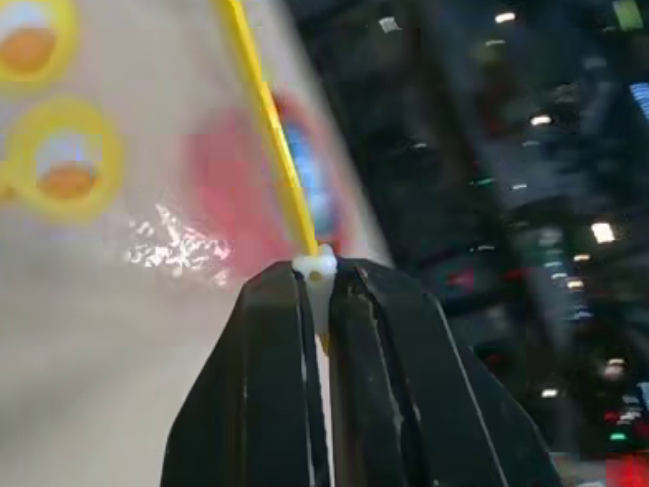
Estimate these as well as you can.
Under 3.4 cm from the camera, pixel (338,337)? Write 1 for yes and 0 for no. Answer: 0
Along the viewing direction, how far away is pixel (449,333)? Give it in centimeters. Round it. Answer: 8 cm
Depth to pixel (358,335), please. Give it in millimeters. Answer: 77 mm
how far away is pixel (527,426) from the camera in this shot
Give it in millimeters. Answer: 68 mm
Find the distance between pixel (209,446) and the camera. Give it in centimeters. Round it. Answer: 6 cm
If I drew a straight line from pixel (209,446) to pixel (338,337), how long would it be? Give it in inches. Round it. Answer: 1 in
